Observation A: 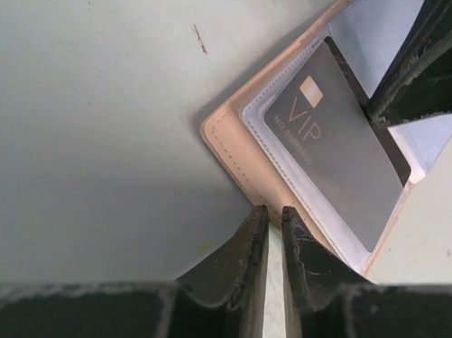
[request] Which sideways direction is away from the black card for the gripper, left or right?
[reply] Left
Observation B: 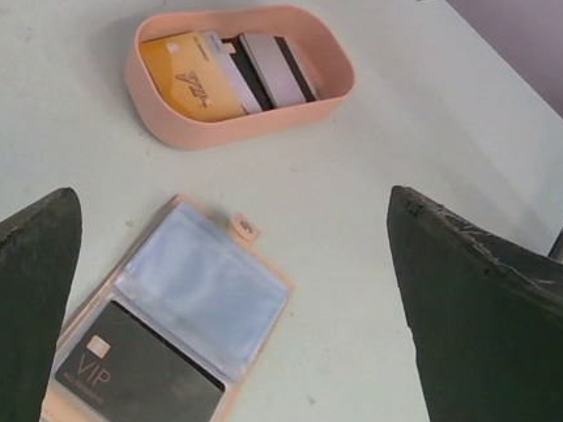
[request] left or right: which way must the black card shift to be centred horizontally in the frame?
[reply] Right
